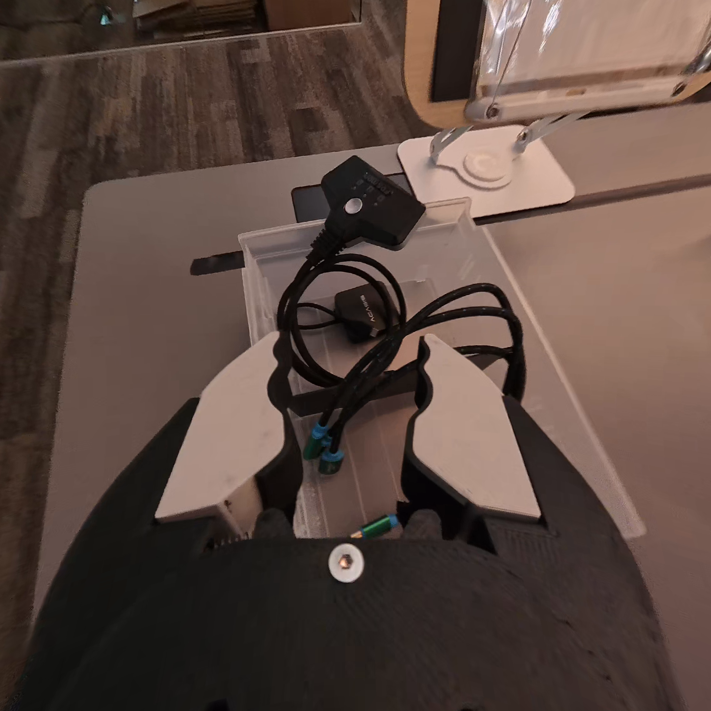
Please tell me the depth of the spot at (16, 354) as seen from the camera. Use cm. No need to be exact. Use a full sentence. Relative to the camera, the spot at (16, 354) sits at a depth of 108 cm.
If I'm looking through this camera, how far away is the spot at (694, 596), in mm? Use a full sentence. The spot at (694, 596) lies at roughly 249 mm from the camera.
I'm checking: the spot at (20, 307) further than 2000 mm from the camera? Nope.
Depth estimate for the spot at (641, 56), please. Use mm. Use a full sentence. The spot at (641, 56) lies at roughly 269 mm from the camera.
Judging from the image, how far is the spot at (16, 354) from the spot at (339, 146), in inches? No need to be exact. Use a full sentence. Taking depth into account, the spot at (16, 354) and the spot at (339, 146) are 64 in apart.
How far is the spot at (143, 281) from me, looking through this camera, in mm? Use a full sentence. The distance between the lens and the spot at (143, 281) is 352 mm.
